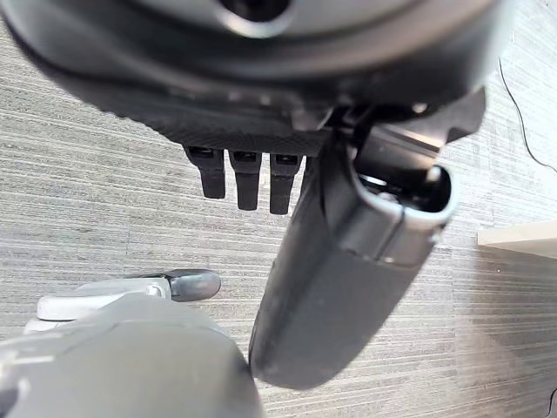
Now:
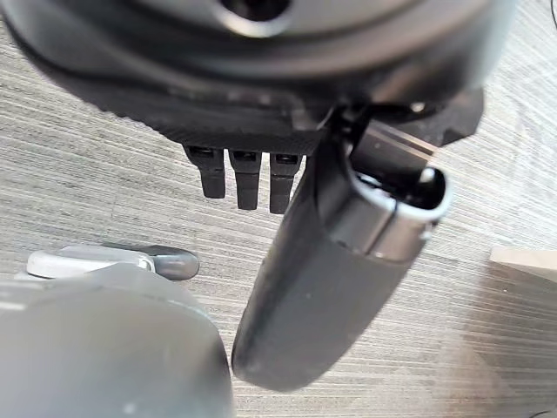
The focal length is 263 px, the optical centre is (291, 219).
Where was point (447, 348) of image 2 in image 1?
[461, 335]
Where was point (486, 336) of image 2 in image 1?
[492, 317]
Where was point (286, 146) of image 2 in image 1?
on the gripper
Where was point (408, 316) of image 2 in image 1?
[418, 309]
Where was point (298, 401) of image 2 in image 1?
[331, 414]
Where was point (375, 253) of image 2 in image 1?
on the gripper
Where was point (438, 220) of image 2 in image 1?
on the gripper
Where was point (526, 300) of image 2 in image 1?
[519, 276]
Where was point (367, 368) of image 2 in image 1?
[391, 368]
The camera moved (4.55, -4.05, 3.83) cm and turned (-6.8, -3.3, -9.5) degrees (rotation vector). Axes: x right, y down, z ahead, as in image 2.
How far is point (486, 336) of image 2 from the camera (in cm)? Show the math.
Same point in image 1: (492, 317)
Lens distortion: small
Corrected for the turn = (492, 317) rotated by (6.8, 3.3, 9.5) degrees = (491, 319)
Shift in y = 319 - 336 = -17 px
Pixels from centre = 319 - 219 = 100 px
Depth = (focal length · move down - pixels from centre · move ahead) / shift = (263 · (-4.05) - 100 · 3.83) / (-17) = (-1065.15 - 383) / (-17) = -1448.15 / (-17) = 85.2 cm
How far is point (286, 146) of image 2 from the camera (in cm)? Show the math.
Same point in image 1: it moves with the camera, so can't triangulate
Depth ≈ 8.6 cm
